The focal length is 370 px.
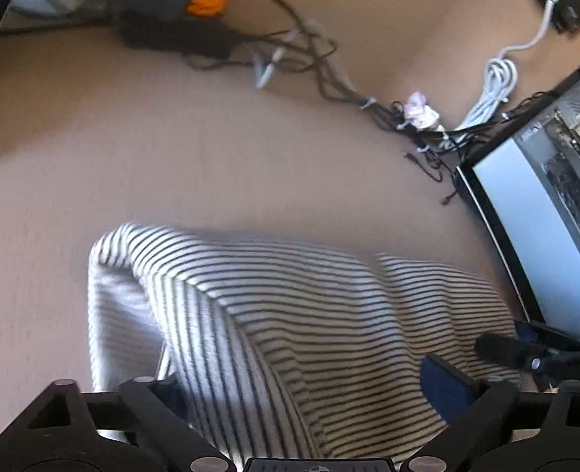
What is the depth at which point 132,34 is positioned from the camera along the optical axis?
0.278 meters

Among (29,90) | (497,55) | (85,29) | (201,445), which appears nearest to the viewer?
(201,445)

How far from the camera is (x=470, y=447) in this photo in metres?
0.060

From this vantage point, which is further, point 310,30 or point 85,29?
point 310,30

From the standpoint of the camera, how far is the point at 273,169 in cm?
29.5

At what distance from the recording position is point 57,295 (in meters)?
0.153

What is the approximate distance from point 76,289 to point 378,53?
0.427 metres

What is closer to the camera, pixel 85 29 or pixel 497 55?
pixel 85 29

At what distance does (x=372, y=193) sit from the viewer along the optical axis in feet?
1.196

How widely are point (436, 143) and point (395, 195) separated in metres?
0.196

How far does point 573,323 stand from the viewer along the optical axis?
345mm

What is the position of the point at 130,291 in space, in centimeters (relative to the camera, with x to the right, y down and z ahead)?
(-6.9, 2.3, 14.8)

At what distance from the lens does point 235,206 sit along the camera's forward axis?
250mm

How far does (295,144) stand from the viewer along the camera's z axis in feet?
1.091

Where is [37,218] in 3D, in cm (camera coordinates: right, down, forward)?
(-13.6, -1.2, 16.5)

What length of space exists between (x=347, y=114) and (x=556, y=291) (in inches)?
13.60

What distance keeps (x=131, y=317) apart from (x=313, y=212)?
0.591ft

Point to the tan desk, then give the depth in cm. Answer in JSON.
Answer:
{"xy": [167, 165], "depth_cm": 23.7}
